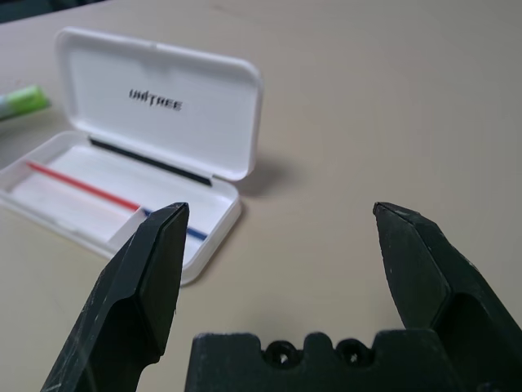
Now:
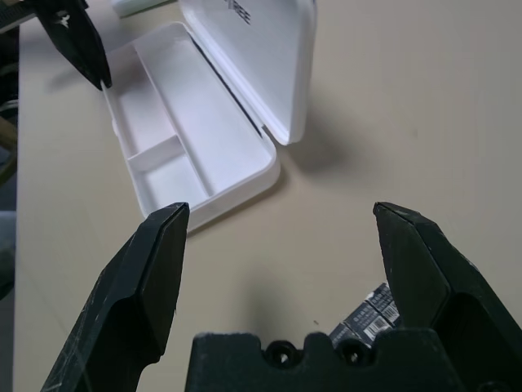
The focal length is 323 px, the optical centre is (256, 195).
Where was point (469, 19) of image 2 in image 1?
[260, 127]
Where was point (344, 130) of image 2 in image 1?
hidden
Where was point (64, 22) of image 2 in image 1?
out of view
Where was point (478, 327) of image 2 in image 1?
on the gripper
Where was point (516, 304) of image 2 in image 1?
hidden
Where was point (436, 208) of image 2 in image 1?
[240, 289]
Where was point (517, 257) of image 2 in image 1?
[299, 318]
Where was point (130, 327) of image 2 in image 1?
on the gripper
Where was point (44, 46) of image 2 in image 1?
out of view
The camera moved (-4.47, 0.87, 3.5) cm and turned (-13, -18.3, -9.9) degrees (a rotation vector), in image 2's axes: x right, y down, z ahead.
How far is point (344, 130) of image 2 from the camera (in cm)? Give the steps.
Same point in image 1: hidden, so can't triangulate
Depth by eye ≈ 20.9 cm
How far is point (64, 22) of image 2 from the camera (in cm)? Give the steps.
Same point in image 1: out of view, so can't triangulate
Depth by eye ≈ 24.5 cm
